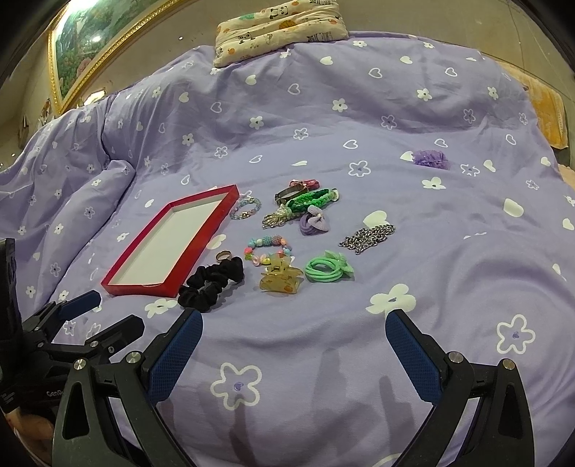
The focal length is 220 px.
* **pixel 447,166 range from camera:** 32.8 cm.
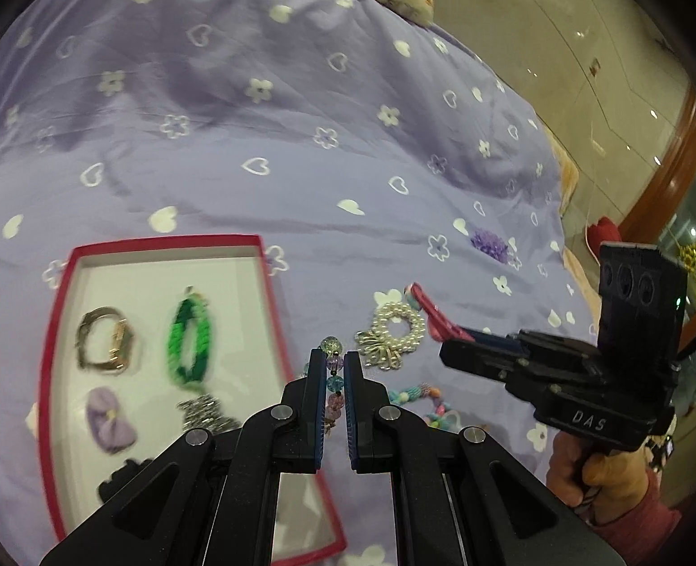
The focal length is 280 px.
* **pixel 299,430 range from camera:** 7.4 cm.
